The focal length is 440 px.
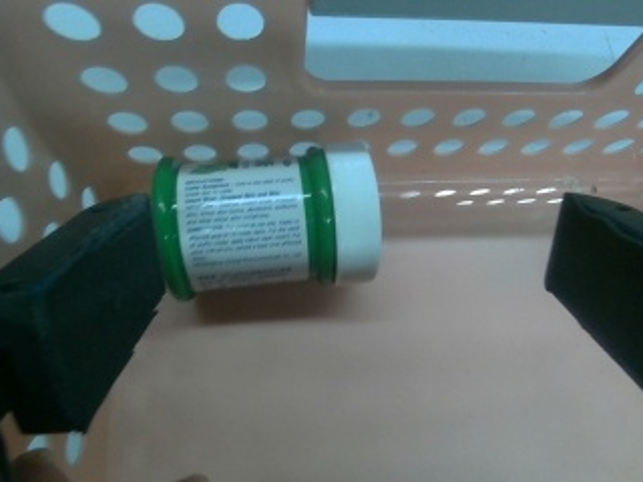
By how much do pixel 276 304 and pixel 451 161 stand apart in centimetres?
7.3

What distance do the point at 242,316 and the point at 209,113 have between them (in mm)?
62

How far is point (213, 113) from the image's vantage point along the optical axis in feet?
0.36

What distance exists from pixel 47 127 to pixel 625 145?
0.17m

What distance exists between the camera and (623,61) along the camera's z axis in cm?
10.5

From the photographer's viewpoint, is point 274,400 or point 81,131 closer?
point 81,131

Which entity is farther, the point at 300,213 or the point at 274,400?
the point at 274,400

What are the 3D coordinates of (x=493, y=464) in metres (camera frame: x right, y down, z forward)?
(0.053, 0.070, 0.133)

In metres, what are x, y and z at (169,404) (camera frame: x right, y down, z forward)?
(-0.044, 0.048, 0.128)

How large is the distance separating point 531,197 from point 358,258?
0.08m

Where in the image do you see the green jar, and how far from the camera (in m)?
(254,221), 0.111 m

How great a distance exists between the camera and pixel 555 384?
0.462 feet

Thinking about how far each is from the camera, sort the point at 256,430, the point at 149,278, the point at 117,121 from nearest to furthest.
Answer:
1. the point at 149,278
2. the point at 117,121
3. the point at 256,430

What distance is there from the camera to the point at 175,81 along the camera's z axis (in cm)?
9.8

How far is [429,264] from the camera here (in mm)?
147

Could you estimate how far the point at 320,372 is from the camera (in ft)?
0.44

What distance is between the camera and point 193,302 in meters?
0.14

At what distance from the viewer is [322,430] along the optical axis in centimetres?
13.1
